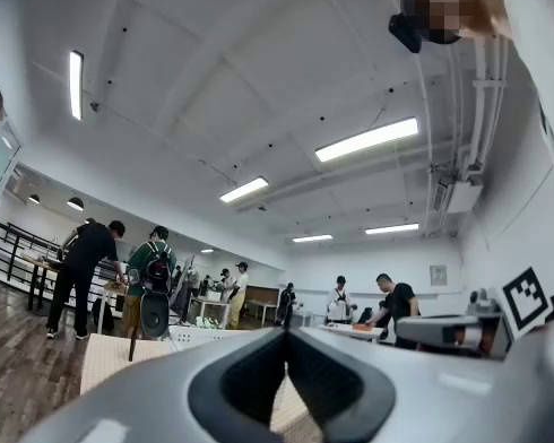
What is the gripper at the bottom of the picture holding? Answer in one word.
Nothing
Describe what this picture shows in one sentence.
A wide-angle view over a dark gripper shows several people standing and working at tables in a white-walled room with a wooden floor and bright ceiling lights.
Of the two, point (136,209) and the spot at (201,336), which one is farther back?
Point (136,209).
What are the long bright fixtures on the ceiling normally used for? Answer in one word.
Lighting
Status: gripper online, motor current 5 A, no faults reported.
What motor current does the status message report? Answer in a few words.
5 A
